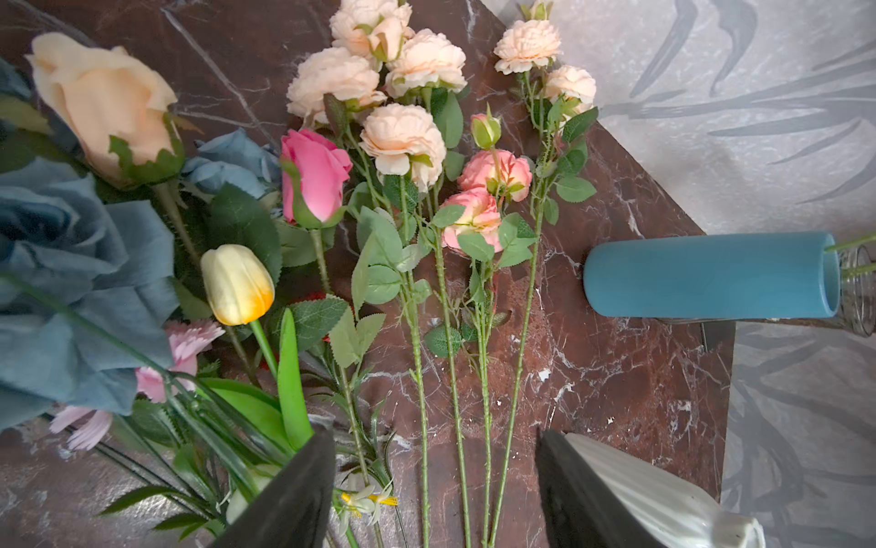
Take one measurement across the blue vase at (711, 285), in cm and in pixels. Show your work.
Physical size ≈ 8.5 cm
Edge pixels: (711, 235), (712, 319)
Size in pixels = √((712 − 711)² + (319 − 235)²) = 84 px
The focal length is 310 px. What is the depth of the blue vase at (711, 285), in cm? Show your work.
Distance = focal length × physical size / size in pixels = 310 × 8.5 / 84 = 31.4 cm
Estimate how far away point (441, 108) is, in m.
0.303
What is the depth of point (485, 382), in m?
0.324
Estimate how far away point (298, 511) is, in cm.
7.2
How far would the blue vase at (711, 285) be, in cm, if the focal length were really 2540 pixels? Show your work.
Distance = focal length × physical size / size in pixels = 2540 × 8.5 / 84 = 257.0 cm
